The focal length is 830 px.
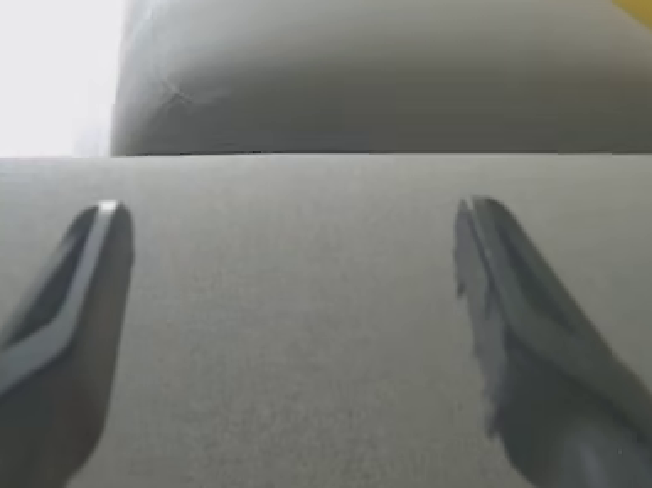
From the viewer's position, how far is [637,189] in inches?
19.72

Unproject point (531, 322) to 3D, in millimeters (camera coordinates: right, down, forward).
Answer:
(20, 8, 83)

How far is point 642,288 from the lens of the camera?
0.405 meters

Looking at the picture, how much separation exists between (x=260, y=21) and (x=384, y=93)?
0.146 m

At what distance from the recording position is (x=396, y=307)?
377 millimetres

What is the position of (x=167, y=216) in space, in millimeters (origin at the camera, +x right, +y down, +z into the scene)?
(-84, -15, 433)

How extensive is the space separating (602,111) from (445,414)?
0.479 metres

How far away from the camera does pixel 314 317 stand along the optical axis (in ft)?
1.203

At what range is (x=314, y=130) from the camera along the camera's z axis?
2.186 ft

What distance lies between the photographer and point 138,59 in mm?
748

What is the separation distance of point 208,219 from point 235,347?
10.5 cm

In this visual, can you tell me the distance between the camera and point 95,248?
94 mm

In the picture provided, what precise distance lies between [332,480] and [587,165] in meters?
0.321

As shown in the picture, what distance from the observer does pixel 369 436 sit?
315 mm

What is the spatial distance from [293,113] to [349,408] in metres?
0.381

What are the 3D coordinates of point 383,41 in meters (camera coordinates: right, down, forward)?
(0.051, -0.181, 0.723)

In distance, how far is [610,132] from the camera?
72.5cm

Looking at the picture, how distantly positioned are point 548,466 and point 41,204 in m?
0.396
